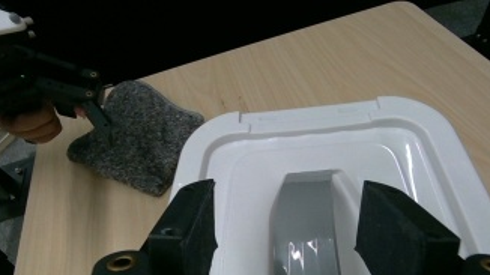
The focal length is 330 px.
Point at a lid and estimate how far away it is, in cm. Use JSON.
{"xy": [418, 151], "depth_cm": 20.0}
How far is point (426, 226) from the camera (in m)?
0.073
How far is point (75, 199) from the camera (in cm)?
38.2
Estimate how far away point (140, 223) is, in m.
0.349
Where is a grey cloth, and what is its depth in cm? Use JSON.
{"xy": [136, 139], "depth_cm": 36.9}
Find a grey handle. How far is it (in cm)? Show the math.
Location: (308, 254)
Opposite edges: (274, 274), (338, 266)
Span in the image = √((338 - 274)² + (274 - 266)²) = 64 px
Actual span ≈ 2.6 cm
Depth = focal length · actual span / span in the image = 330 · 2.6 / 64 = 13.4 cm
